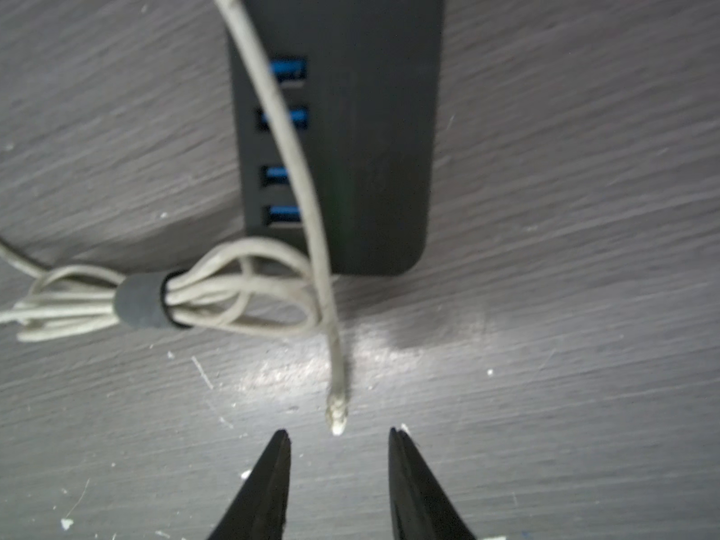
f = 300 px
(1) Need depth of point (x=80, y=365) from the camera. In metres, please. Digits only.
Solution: 0.139
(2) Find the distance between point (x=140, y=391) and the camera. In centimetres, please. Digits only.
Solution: 14.0
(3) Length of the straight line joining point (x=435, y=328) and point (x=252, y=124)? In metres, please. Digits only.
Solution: 0.089
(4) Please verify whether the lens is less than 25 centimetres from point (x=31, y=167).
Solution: Yes.
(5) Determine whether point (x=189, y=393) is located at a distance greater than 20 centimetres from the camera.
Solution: No.
